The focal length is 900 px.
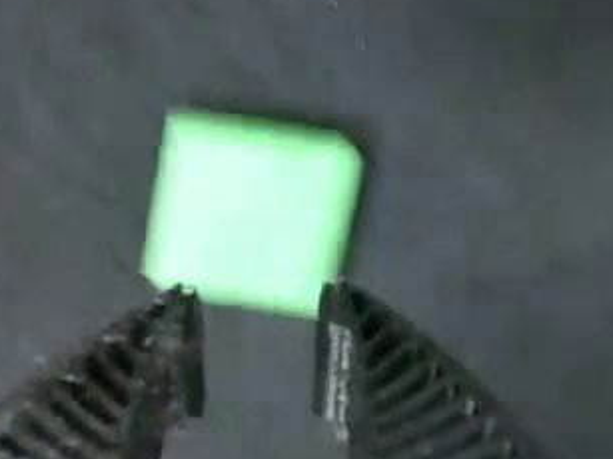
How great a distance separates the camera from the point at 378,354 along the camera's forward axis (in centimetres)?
11.8

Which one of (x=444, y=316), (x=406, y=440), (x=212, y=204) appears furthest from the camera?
(x=444, y=316)

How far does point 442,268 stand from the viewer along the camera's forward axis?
0.196m

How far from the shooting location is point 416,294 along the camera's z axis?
19.8 centimetres

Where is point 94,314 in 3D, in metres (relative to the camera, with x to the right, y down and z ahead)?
(-0.046, 0.018, 0.196)

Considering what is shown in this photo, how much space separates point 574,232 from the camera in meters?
0.194

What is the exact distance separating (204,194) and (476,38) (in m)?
0.061

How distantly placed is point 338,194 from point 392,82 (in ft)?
0.083

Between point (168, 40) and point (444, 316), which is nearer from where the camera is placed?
point (168, 40)

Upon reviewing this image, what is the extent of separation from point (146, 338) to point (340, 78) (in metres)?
0.081

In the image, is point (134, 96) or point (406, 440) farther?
point (134, 96)

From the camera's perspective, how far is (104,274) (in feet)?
0.634

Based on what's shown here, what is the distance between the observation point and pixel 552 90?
182mm

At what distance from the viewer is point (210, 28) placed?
6.88 inches

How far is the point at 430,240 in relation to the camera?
0.193 m

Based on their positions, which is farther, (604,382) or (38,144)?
(604,382)

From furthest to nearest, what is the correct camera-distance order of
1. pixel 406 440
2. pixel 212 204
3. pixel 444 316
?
pixel 444 316, pixel 212 204, pixel 406 440

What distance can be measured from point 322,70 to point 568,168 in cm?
5.5

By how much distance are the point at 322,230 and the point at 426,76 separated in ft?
0.121

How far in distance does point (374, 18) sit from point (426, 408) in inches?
3.64

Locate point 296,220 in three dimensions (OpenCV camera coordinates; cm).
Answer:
(-0.2, -0.2, 17.7)

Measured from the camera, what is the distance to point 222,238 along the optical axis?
178 millimetres

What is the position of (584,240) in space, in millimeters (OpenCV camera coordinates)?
(58, 2, 195)
